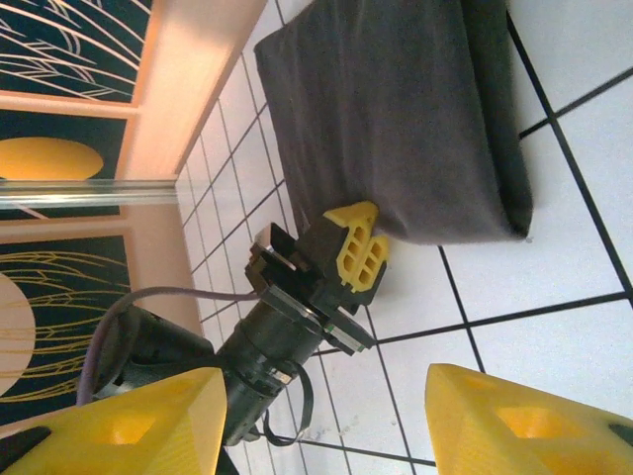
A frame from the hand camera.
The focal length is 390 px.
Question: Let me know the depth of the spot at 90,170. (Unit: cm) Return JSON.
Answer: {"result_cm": 74.4}

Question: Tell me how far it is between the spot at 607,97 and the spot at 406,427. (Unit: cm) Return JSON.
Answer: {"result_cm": 27.4}

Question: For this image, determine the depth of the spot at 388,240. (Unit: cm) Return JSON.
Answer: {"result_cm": 32.5}

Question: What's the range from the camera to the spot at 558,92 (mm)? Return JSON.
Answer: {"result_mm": 209}

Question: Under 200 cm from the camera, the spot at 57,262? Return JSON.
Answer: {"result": true}

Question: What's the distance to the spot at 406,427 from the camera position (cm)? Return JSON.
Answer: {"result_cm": 32.8}

